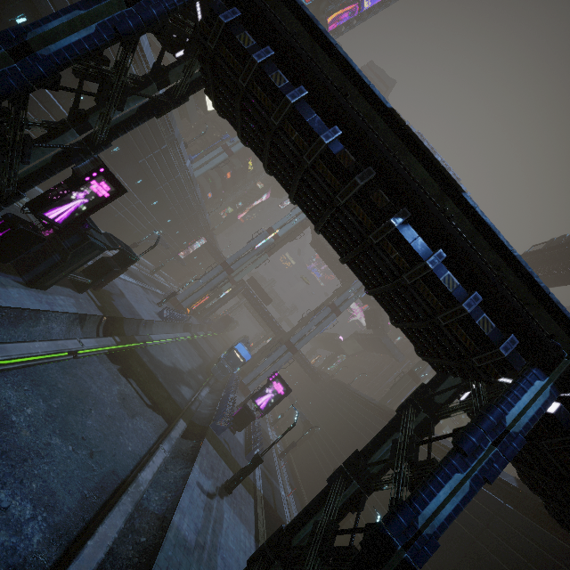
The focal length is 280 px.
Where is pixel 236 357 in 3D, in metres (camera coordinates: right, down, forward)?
(-6.37, 9.52, 37.38)

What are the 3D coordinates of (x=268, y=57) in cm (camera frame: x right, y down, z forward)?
(-42, -574, 719)

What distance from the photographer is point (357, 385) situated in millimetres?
71188

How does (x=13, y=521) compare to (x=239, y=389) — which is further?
(x=239, y=389)

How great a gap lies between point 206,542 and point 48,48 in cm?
1638

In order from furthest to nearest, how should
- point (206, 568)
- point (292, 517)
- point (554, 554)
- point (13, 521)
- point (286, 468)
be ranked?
point (286, 468) > point (292, 517) > point (554, 554) > point (206, 568) > point (13, 521)

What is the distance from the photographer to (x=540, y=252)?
3750 cm

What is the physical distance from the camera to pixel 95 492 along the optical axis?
388 inches

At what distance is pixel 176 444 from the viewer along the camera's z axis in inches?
658

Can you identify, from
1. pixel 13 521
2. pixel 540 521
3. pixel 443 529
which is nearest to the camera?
pixel 443 529

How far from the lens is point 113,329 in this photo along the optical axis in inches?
774

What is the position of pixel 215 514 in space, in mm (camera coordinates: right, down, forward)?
(-3194, 10612, 13188)

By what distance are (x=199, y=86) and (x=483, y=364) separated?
12120 mm

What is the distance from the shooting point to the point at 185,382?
86.9ft

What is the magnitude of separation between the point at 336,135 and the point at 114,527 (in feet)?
42.1

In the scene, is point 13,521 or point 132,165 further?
point 132,165

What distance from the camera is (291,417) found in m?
53.8

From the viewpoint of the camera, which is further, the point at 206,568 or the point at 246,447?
the point at 246,447

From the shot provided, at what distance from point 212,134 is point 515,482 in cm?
6721

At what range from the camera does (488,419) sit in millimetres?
6523

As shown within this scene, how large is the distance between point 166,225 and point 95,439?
39396 millimetres

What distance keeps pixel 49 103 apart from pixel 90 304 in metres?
14.8

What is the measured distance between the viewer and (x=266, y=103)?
293 inches
